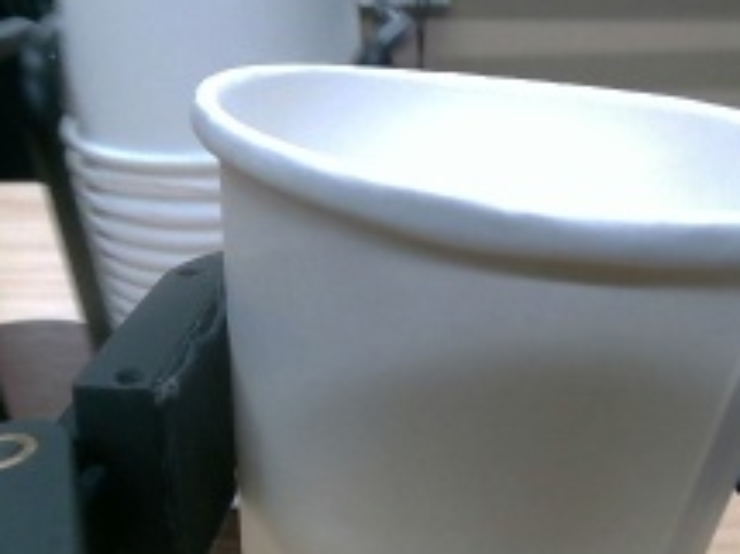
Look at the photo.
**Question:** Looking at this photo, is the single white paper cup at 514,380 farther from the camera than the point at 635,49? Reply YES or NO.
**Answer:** NO

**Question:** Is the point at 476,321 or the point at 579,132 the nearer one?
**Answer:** The point at 476,321 is nearer the lens.

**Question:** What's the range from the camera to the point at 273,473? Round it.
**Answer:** Around 3 inches.

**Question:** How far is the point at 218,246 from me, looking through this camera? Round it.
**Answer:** The camera is 7 inches from the point at 218,246.

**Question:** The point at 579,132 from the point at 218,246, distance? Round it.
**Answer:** About 3 inches.

